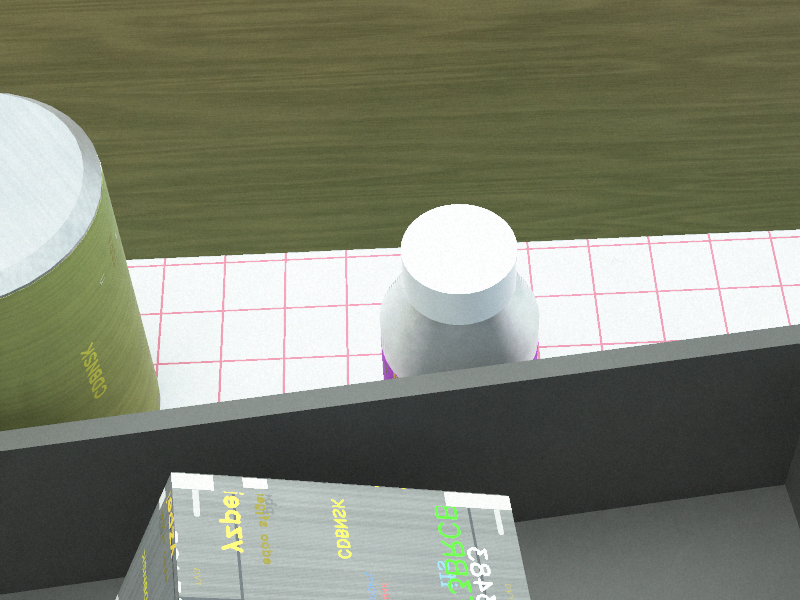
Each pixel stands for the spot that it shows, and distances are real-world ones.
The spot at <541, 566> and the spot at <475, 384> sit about 7.6 centimeters from each other.
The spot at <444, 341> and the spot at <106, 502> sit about 10.0 centimeters from each other.
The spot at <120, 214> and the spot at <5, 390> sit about 63.6 centimeters from each other.
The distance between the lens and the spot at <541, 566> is 46.4 centimeters.
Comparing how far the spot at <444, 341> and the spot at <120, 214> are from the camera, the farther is the spot at <120, 214>.
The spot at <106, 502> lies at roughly 43.3 centimeters from the camera.
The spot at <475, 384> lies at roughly 41.6 centimeters from the camera.
